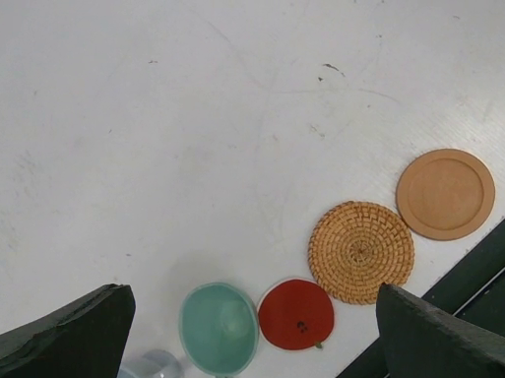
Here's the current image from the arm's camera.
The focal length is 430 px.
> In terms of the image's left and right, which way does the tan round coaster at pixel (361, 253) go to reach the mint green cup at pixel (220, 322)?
Left
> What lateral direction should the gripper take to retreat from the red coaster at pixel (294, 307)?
Left
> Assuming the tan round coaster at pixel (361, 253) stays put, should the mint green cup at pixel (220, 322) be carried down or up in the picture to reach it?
Up
